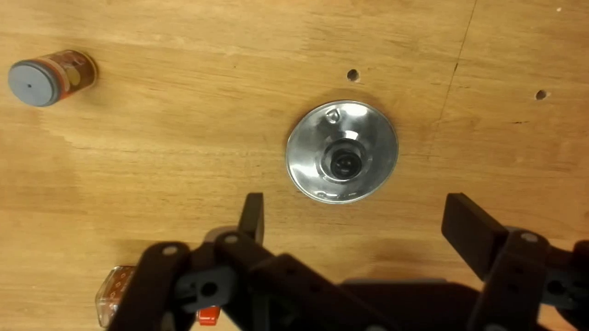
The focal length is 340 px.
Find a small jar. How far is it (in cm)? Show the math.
Location: (69, 76)
Edges: (47, 54), (59, 101)
Size in pixels = sqrt((59 - 47)^2 + (101 - 54)^2) = 49 px
Real size: about 3.1 cm
Depth = focal length * real size / size in pixels = 340 * 3.1 / 49 = 21.5 cm
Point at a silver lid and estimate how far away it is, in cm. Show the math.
Location: (317, 133)
Edges: (292, 179), (391, 124)
Size in pixels = sqrt((391 - 292)^2 + (179 - 124)^2) = 113 px
Real size: about 9.4 cm
Depth = focal length * real size / size in pixels = 340 * 9.4 / 113 = 28.3 cm
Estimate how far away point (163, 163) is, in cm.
28.9
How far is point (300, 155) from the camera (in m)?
0.28
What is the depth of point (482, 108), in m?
0.28
